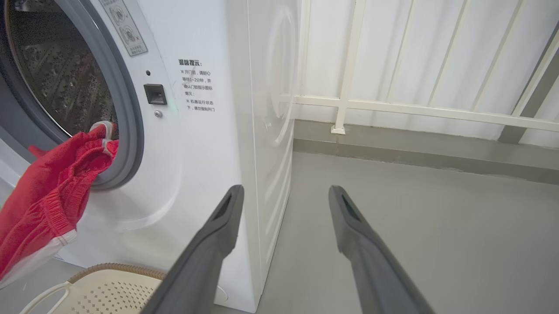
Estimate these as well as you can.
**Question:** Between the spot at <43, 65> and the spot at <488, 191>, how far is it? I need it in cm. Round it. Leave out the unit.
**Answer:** 136

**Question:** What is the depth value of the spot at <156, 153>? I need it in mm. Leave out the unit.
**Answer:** 278

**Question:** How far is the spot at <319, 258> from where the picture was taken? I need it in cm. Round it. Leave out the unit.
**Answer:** 56

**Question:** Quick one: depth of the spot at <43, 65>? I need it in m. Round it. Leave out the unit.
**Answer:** 0.40

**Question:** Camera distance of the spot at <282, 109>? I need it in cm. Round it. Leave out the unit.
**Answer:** 42

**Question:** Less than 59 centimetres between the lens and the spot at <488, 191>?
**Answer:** no

